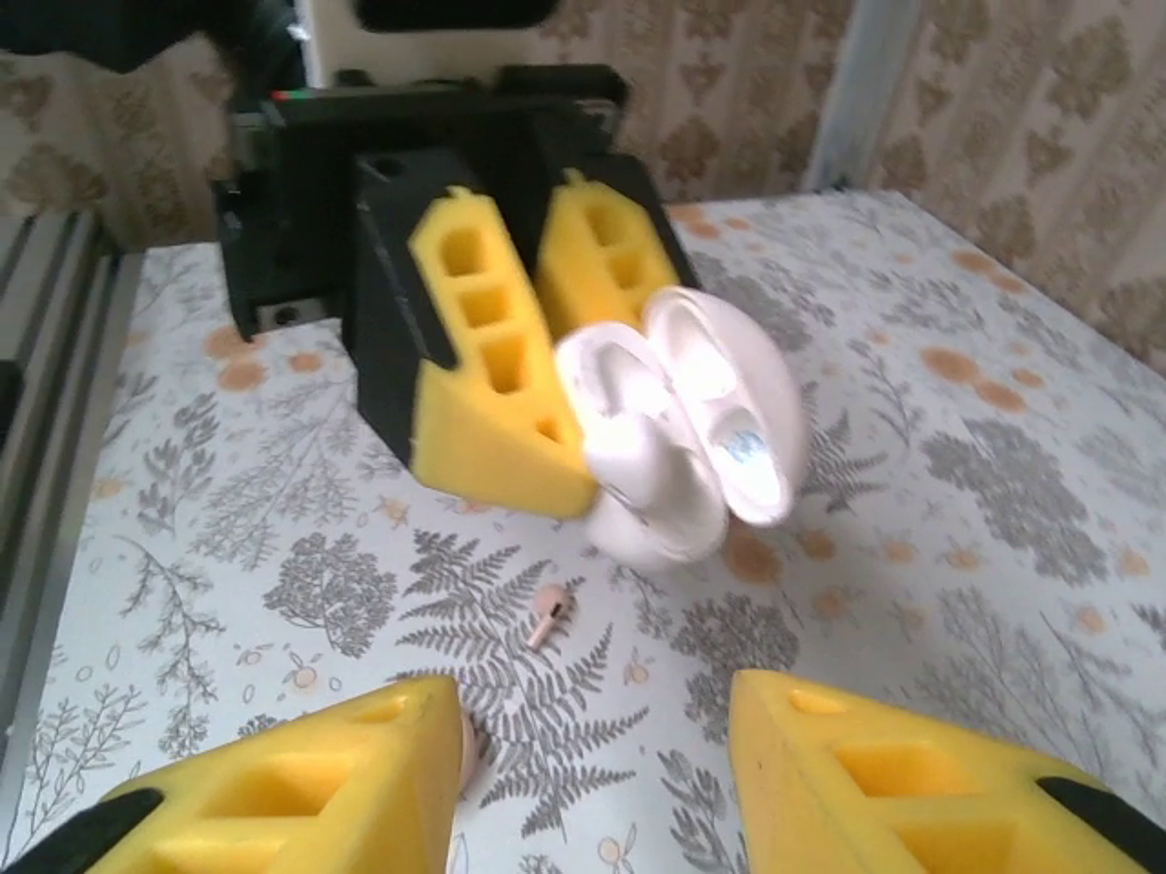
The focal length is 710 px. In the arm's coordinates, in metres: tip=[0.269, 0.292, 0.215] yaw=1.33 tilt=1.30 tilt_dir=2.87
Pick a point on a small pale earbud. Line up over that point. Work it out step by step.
Small pale earbud: at (552, 599)
Where the gripper would land: below the picture
Gap right in the picture ~ 0.000 m
Gap up in the picture ~ 0.154 m
Picture right, in the arm's axes = (cos(yaw), sin(yaw)) = (cos(1.33), sin(1.33)) = (0.238, 0.971)
Picture up, in the arm's axes = (-sin(yaw), cos(yaw)) = (-0.971, 0.238)
Move = gap right * picture right + gap up * picture up = 0.000 * (0.238, 0.971) + 0.154 * (-0.971, 0.238) = (-0.150, 0.037) m
Goal = tip + move = (0.269, 0.292) + (-0.150, 0.037) = (0.119, 0.329) m
Distance to move = sqrt((-0.150)**2 + 0.037**2) = 0.154 m
Lined up to begin with (within 0.02 m)? 0.154 >= 0.02, so no
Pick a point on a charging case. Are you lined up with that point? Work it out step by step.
Charging case: at (689, 414)
Where the gripper would land: below the picture
Gap right in the picture ~ 0.018 m
Gap up in the picture ~ 0.058 m
Picture right, in the arm's axes = (cos(yaw), sin(yaw)) = (cos(1.33), sin(1.33)) = (0.238, 0.971)
Picture up, in the arm's axes = (-sin(yaw), cos(yaw)) = (-0.971, 0.238)
Move = gap right * picture right + gap up * picture up = 0.018 * (0.238, 0.971) + 0.058 * (-0.971, 0.238) = (-0.052, 0.031) m
Goal = tip + move = (0.269, 0.292) + (-0.052, 0.031) = (0.217, 0.323) m
Distance to move = sqrt((-0.052)**2 + 0.031**2) = 0.061 m
Lined up (within 0.02 m)? 0.061 >= 0.02, so no
